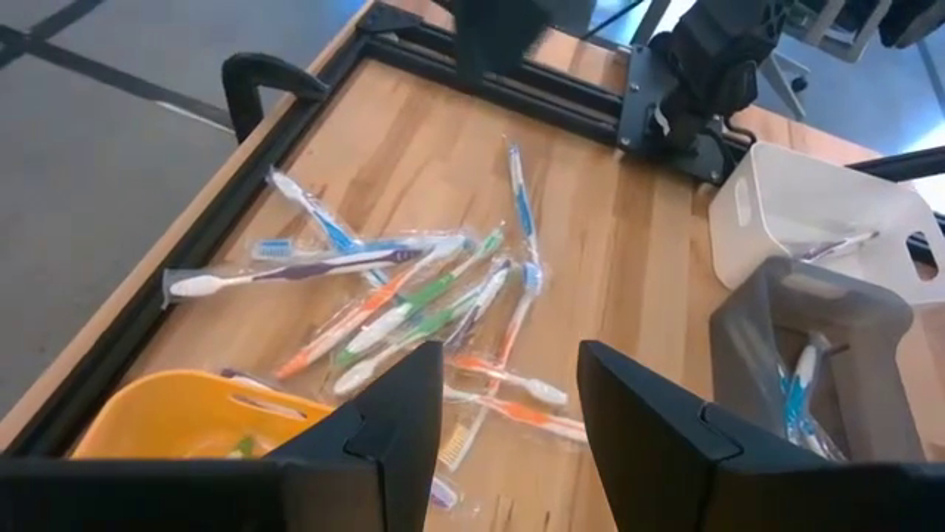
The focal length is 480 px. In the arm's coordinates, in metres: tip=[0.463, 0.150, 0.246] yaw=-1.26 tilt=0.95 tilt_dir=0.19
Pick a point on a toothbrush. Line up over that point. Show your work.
Toothbrush: pixel (313, 352)
Going straight down, the gripper lands at: (431, 509)
Gap right in the picture ≈ -0.092 m
Gap up in the picture ≈ 0.101 m
Picture right, in the arm's axes = (cos(yaw), sin(yaw)) = (cos(-1.26), sin(-1.26)) = (0.306, -0.952)
Picture up, in the arm's axes = (-sin(yaw), cos(yaw)) = (0.952, 0.306)
Move = gap right · picture right + gap up · picture up = -0.092 · (0.306, -0.952) + 0.101 · (0.952, 0.306) = (0.068, 0.118) m
Goal = tip + move = (0.463, 0.150) + (0.068, 0.118) = (0.531, 0.268) m
Distance to move = √(0.068² + 0.118²) = 0.136 m
Already lined up (within 0.02 m)? 0.136 ≥ 0.02, so no
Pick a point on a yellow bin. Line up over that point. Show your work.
Yellow bin: pixel (182, 414)
Going straight down, the gripper lands at: (431, 509)
Gap right in the picture ≈ -0.154 m
Gap up in the picture ≈ 0.042 m
Picture right, in the arm's axes = (cos(yaw), sin(yaw)) = (cos(-1.26), sin(-1.26)) = (0.306, -0.952)
Picture up, in the arm's axes = (-sin(yaw), cos(yaw)) = (0.952, 0.306)
Move = gap right · picture right + gap up · picture up = -0.154 · (0.306, -0.952) + 0.042 · (0.952, 0.306) = (-0.007, 0.159) m
Goal = tip + move = (0.463, 0.150) + (-0.007, 0.159) = (0.456, 0.309) m
Distance to move = √((-0.007)² + 0.159²) = 0.159 m
Already lined up (within 0.02 m)? 0.159 ≥ 0.02, so no
